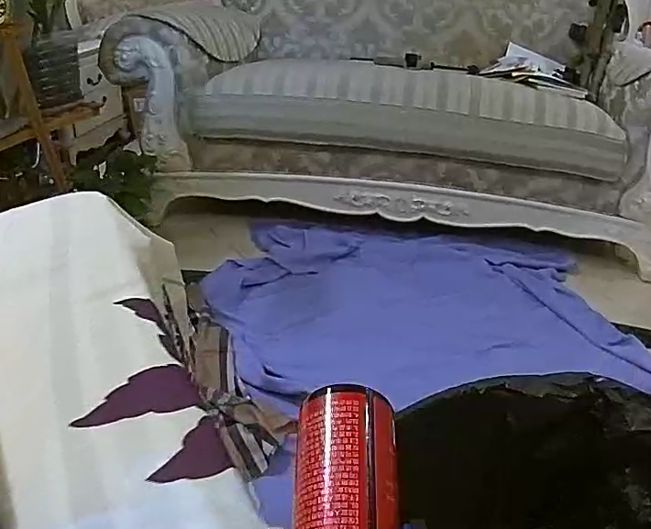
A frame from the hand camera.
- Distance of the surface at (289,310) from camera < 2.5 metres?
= yep
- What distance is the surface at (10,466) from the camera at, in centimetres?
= 16.8
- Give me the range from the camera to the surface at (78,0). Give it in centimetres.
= 265.7
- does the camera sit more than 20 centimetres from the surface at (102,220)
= yep
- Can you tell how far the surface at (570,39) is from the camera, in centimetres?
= 185.6
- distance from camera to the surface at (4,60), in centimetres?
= 122.6
